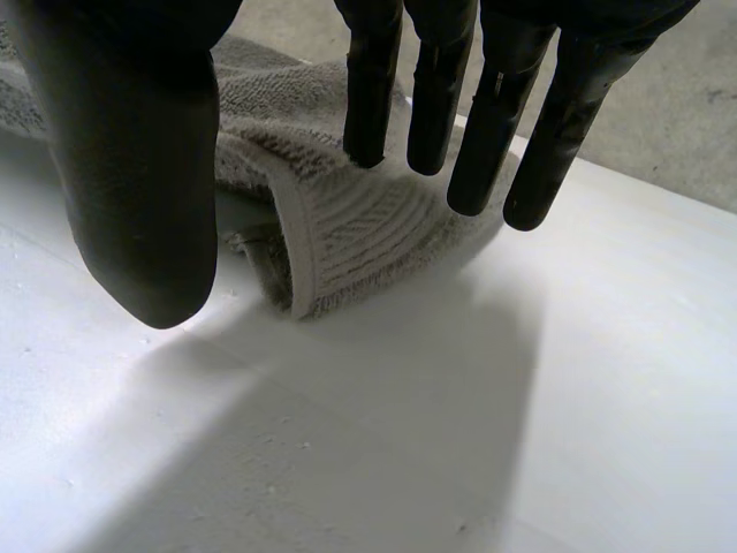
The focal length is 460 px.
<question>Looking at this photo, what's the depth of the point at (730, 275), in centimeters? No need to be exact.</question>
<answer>Approximately 42 cm.</answer>
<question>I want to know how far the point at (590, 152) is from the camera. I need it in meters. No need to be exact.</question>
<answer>Estimated at 0.56 m.</answer>
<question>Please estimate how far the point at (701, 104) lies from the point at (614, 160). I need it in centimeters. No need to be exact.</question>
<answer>About 10 cm, straight-line.</answer>
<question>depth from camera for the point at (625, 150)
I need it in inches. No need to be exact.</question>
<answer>It's 21 in away.</answer>
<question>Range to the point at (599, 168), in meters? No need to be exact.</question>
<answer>Depth: 0.54 m.</answer>
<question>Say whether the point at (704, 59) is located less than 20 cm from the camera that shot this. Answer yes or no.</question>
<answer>No</answer>
